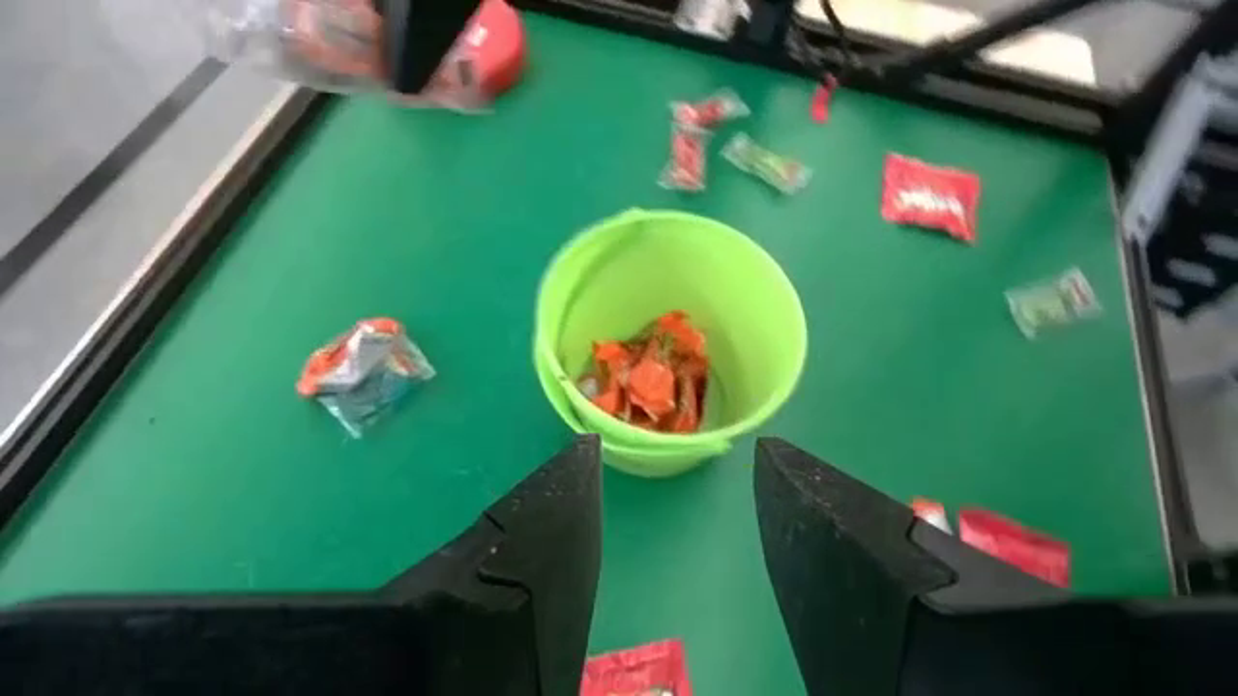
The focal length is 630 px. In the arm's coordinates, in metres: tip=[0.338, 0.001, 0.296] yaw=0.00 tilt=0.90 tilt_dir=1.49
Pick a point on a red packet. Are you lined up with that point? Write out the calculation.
Red packet: at (1033, 551)
Where the gripper would land if it went straight down: (597, 651)
Error right in the image ~ 0.278 m
Error up in the image ~ 0.056 m
Image right, in the arm's axes = (cos(yaw), sin(yaw)) = (cos(0.00), sin(0.00)) = (1.000, 0.000)
Image up, in the arm's axes = (-sin(yaw), cos(yaw)) = (0.000, 1.000)
Move = error right * image right + error up * image up = 0.278 * (1.000, 0.000) + 0.056 * (0.000, 1.000) = (0.278, 0.056) m
Target = tip + move = (0.338, 0.001) + (0.278, 0.056) = (0.616, 0.057) m
Distance to move = sqrt(0.278**2 + 0.056**2) = 0.284 m
Lined up (within 0.02 m)? 0.284 >= 0.02, so no
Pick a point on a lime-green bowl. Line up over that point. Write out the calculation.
Lime-green bowl: at (654, 261)
Where the gripper would land if it went straight down: (597, 651)
Error right in the image ~ 0.029 m
Error up in the image ~ 0.219 m
Image right, in the arm's axes = (cos(yaw), sin(yaw)) = (cos(0.00), sin(0.00)) = (1.000, 0.000)
Image up, in the arm's axes = (-sin(yaw), cos(yaw)) = (0.000, 1.000)
Move = error right * image right + error up * image up = 0.029 * (1.000, 0.000) + 0.219 * (0.000, 1.000) = (0.029, 0.219) m
Target = tip + move = (0.338, 0.001) + (0.029, 0.219) = (0.367, 0.220) m
Distance to move = sqrt(0.029**2 + 0.219**2) = 0.221 m
Already lined up (within 0.02 m)? 0.221 >= 0.02, so no
